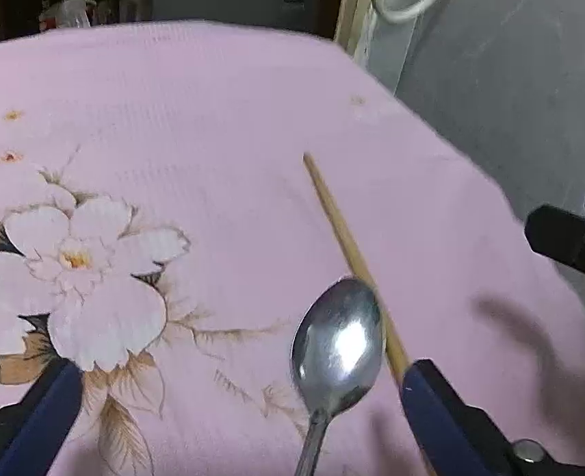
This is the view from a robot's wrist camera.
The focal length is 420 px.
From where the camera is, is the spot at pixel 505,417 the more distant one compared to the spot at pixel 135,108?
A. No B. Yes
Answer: A. No
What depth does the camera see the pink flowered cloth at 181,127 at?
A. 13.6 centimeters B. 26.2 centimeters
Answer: B. 26.2 centimeters
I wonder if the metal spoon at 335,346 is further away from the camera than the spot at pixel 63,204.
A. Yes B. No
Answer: B. No
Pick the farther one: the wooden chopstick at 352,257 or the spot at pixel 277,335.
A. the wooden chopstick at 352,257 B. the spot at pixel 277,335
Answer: A. the wooden chopstick at 352,257
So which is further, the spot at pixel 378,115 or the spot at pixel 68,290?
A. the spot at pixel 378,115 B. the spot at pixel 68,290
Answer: A. the spot at pixel 378,115
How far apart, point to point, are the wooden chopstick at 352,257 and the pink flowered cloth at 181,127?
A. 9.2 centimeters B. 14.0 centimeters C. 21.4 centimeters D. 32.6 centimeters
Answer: B. 14.0 centimeters
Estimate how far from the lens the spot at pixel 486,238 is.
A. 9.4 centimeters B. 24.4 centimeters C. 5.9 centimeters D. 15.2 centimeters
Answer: B. 24.4 centimeters
